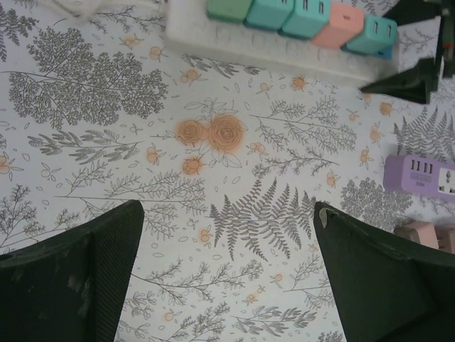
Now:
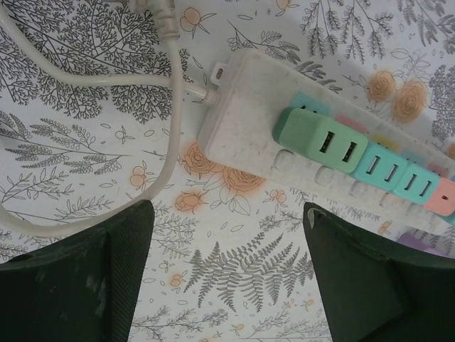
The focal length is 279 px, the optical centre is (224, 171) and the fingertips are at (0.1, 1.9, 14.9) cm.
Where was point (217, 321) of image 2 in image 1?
[255, 274]
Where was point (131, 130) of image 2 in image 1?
[139, 124]
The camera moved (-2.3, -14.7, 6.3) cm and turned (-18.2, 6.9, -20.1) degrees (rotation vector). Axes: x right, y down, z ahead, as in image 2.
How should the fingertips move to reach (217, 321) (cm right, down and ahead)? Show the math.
Match in image 1: (255, 274)
Lens distortion: small
Corrected for the turn = (255, 274) rotated by (18.2, -6.9, 20.1) degrees = (201, 181)
Shift in y = 181 - 321 = -140 px
Pixels from centre = 181 - 171 = 10 px
Depth = (focal length × move down - pixels from centre × move ahead) / shift = (279 × (-14.7) - 10 × 6.3) / (-140) = (-4101.3 - 63) / (-140) = -4164.3 / (-140) = 29.7 cm
Right of the camera = (x - centre x) × depth / focal length = (217 - 224) × 29.7 / 279 = -0.7 cm
Down from the camera = (y - centre y) × depth / focal length = (321 - 171) × 29.7 / 279 = 16.0 cm
From the fingertips = (right, down, depth) - fingertips = (-0.7, 16.0, 29.7) - (0.1, 1.9, 14.9) = (-0.8, 14.1, 14.8) cm
Between the fingers? no
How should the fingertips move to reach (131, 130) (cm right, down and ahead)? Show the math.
Match in image 1: (139, 124)
Lens distortion: small
Corrected for the turn = (139, 124) rotated by (18.2, -6.9, 20.1) degrees = (130, -18)
Shift in y = -18 - 130 = -148 px
Pixels from centre = -18 - 171 = -189 px
Depth = (focal length × move down - pixels from centre × move ahead) / shift = (279 × (-14.7) - (-189) × 6.3) / (-148) = (-4101.3 - (-1190.7)) / (-148) = -2910.6 / (-148) = 19.7 cm
Right of the camera = (x - centre x) × depth / focal length = (131 - 224) × 19.7 / 279 = -6.6 cm
Down from the camera = (y - centre y) × depth / focal length = (130 - 171) × 19.7 / 279 = -2.9 cm
From the fingertips = (right, down, depth) - fingertips = (-6.6, -2.9, 19.7) - (0.1, 1.9, 14.9) = (-6.7, -4.8, 4.8) cm
Between the fingers? no
